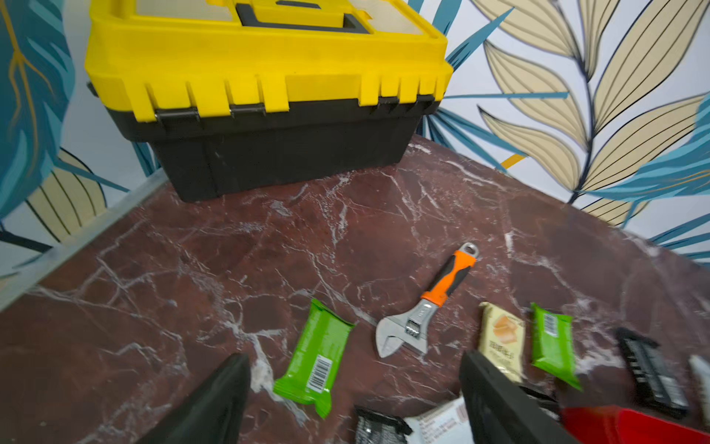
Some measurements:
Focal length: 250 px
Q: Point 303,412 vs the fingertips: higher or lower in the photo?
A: Lower
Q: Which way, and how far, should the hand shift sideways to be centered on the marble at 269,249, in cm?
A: 10 centimetres to the left
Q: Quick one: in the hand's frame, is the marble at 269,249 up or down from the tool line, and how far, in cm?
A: 8 centimetres down
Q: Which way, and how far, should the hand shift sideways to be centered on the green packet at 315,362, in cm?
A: 4 centimetres to the left
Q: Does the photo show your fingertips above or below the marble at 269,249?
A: Below
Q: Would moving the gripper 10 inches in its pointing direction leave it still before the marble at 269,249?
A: No
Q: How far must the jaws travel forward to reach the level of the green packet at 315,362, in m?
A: 0.09 metres
